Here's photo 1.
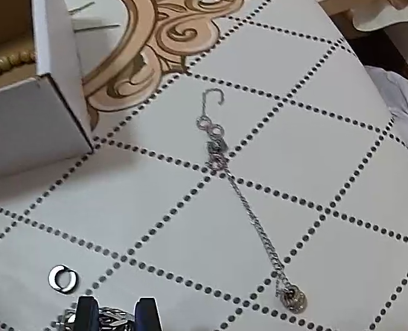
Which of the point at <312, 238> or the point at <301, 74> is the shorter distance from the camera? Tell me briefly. The point at <312, 238> is nearer the lens.
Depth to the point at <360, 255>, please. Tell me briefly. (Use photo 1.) Somewhere near 17.5 cm.
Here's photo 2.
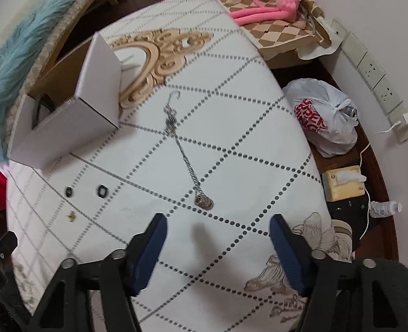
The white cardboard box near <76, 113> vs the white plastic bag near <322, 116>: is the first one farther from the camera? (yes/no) No
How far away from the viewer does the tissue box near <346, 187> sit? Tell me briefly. Depth: 43.3 cm.
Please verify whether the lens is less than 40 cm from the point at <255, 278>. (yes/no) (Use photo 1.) Yes
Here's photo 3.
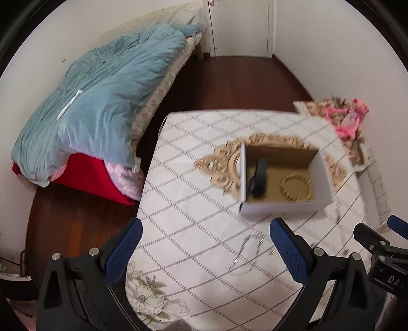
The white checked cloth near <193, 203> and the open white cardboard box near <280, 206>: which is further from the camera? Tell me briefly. Looks like the white checked cloth.
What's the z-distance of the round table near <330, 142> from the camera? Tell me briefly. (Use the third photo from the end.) That's 20.2 cm.
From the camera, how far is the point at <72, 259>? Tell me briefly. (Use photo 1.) Its depth is about 17.4 cm.
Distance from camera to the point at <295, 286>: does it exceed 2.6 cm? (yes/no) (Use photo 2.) Yes
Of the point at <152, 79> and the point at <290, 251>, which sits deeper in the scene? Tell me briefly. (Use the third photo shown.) The point at <152, 79> is further.
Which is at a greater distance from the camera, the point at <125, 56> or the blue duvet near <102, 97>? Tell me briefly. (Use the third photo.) The point at <125, 56> lies farther out.
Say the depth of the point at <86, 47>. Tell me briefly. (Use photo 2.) About 17.8 cm.
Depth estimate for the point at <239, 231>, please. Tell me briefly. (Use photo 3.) It's 27.8 cm away.
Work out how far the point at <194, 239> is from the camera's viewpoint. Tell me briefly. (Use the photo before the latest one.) Somewhere near 15.0 cm.
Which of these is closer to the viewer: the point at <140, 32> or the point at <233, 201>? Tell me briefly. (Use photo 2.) The point at <233, 201> is closer.
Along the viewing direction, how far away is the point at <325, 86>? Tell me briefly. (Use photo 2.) 46.7 cm from the camera.
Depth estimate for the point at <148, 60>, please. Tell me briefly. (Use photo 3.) Approximately 55.3 cm.
